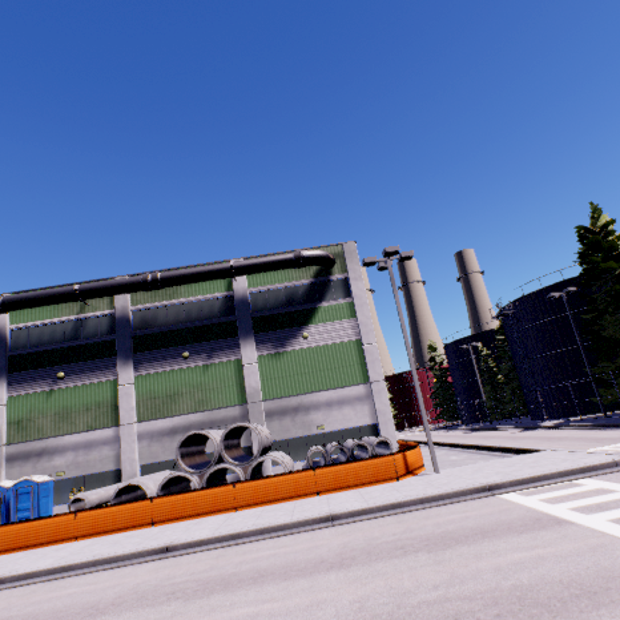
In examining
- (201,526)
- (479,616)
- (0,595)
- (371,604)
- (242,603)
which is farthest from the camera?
(201,526)

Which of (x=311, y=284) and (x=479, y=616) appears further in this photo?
(x=311, y=284)

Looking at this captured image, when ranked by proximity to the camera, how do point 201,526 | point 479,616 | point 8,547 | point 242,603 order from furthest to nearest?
point 8,547, point 201,526, point 242,603, point 479,616

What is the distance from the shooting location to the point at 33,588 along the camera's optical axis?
11757 millimetres

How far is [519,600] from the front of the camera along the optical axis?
19.5 ft

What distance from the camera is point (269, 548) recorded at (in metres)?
11.4

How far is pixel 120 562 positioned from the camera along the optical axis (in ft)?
41.8

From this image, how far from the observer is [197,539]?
12939 millimetres

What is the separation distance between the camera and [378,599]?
22.6 ft

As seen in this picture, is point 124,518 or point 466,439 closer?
point 124,518

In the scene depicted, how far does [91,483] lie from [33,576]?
14802 mm

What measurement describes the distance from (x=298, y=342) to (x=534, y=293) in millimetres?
26773

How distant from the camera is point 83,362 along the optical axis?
28211mm

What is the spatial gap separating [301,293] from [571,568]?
2397 centimetres

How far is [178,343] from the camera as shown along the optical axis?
2851 cm

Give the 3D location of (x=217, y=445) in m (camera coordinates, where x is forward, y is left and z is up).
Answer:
(20.66, 4.45, -6.54)

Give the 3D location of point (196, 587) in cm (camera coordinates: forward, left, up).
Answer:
(925, 245, -601)

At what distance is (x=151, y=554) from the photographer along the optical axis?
42.1 feet

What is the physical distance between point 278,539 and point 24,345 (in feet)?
81.2

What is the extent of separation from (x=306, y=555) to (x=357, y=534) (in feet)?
5.72

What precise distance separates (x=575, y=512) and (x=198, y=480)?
16.1 metres

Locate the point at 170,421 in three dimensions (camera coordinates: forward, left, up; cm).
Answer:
(2713, 878, -706)

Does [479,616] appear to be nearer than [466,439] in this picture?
Yes
